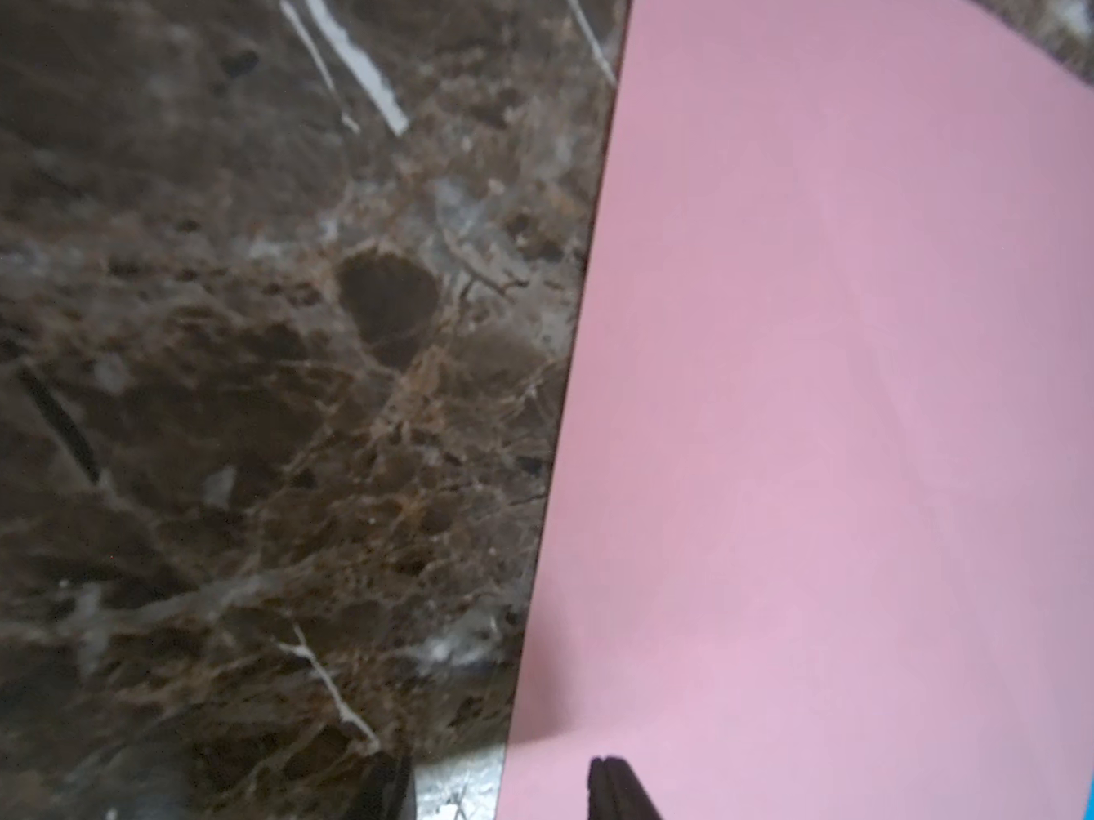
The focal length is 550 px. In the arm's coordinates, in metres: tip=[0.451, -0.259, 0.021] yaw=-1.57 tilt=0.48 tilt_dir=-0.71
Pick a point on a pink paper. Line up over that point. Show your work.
Pink paper: at (895, 278)
Where the gripper would land: (485, 756)
Error right in the picture ≈ 0.091 m
Error up in the picture ≈ 0.086 m
Picture right, in the arm's axes = (cos(yaw), sin(yaw)) = (cos(-1.57), sin(-1.57)) = (0.001, -1.000)
Picture up, in the arm's axes = (-sin(yaw), cos(yaw)) = (1.000, 0.001)
Move = error right · picture right + error up · picture up = 0.091 · (0.001, -1.000) + 0.086 · (1.000, 0.001) = (0.086, -0.091) m
New position = tip + move = (0.451, -0.259) + (0.086, -0.091) = (0.537, -0.350) m
Length of the move = √(0.086² + (-0.091)²) = 0.125 m
Lined up before moving (within 0.02 m)? 0.125 ≥ 0.02, so no
